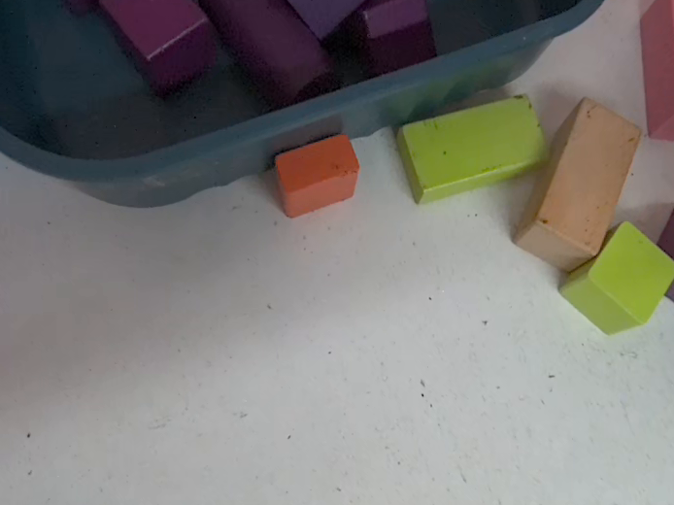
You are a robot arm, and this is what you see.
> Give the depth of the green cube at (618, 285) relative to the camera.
It's 25.4 centimeters away.
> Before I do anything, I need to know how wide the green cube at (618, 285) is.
Looks like 3.8 centimeters.
